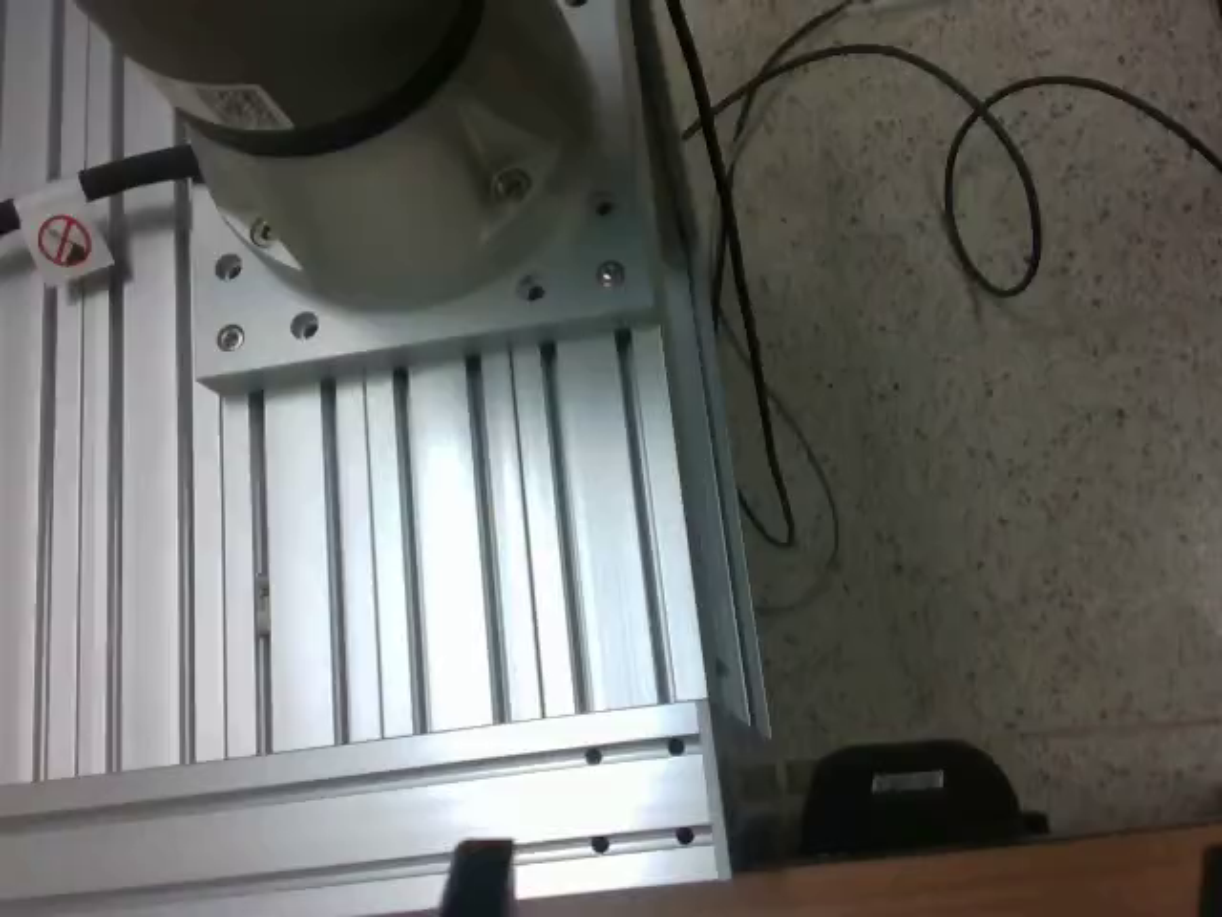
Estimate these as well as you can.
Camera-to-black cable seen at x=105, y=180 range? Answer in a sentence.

The black cable seen at x=105, y=180 lies at roughly 47.8 cm from the camera.

